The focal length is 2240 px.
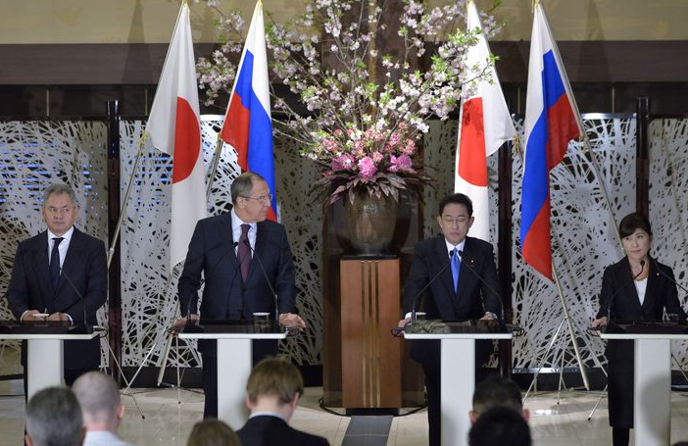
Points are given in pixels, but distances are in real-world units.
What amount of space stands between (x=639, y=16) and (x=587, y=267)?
188 cm

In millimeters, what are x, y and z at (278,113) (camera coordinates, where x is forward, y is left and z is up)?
(15953, 465, 783)

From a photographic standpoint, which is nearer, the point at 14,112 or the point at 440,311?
the point at 440,311

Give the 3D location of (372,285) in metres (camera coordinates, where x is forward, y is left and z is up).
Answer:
(13.80, -0.18, -0.39)

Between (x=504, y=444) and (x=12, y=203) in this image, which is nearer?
(x=504, y=444)

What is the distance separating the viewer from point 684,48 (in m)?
15.8

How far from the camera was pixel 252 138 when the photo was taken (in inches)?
551

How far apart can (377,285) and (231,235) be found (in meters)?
3.54

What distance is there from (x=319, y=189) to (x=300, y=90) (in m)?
0.80

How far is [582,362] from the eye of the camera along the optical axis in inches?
594

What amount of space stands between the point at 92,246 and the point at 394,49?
432cm

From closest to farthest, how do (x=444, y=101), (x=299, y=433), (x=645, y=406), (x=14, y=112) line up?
(x=299, y=433) → (x=645, y=406) → (x=444, y=101) → (x=14, y=112)

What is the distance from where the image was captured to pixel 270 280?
10.4m

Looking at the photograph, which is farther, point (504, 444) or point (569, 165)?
point (569, 165)

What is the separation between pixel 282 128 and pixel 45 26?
73.1 inches

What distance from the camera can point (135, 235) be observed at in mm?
15598

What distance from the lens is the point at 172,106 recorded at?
14.6m

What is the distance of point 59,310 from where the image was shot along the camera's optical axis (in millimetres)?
10793

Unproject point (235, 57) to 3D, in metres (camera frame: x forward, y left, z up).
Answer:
(15.77, 0.76, 1.17)

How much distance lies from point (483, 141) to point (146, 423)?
2738 mm

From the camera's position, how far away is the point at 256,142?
550 inches

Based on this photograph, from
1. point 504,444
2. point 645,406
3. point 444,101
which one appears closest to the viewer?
point 504,444

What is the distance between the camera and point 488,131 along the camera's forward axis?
1409 cm
